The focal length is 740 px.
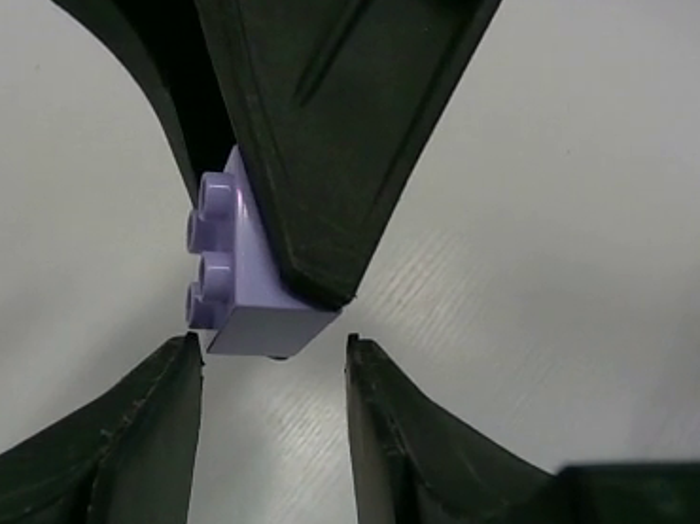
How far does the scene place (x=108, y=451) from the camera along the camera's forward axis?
0.285 ft

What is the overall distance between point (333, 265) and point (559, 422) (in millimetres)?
358

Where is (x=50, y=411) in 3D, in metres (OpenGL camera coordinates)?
(-0.166, -0.083, -0.399)

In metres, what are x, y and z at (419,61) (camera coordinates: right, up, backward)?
(0.013, 0.038, -0.143)

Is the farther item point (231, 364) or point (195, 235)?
point (231, 364)

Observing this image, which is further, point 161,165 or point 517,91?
point 517,91

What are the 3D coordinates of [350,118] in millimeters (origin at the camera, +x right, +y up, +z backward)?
(0, 26, -135)

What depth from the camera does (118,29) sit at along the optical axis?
18.2 cm

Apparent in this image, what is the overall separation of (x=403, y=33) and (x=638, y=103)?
1.545 ft

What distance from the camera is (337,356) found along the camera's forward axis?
44.0 cm

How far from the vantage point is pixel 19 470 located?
3.15 inches

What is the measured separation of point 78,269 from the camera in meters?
0.435

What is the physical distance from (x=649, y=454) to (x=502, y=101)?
25.7 cm

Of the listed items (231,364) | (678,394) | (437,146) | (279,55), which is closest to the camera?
(279,55)

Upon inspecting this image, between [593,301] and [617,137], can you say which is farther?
[617,137]

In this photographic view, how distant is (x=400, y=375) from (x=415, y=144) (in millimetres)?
43

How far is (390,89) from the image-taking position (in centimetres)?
13.9

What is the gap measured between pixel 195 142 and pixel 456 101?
0.394 meters

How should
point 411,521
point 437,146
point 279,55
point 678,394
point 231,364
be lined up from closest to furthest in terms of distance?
point 411,521 → point 279,55 → point 231,364 → point 678,394 → point 437,146

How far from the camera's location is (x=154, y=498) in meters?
0.104

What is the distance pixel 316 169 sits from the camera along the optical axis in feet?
0.427

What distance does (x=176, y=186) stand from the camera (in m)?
0.470

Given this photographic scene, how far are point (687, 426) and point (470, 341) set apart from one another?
141 millimetres
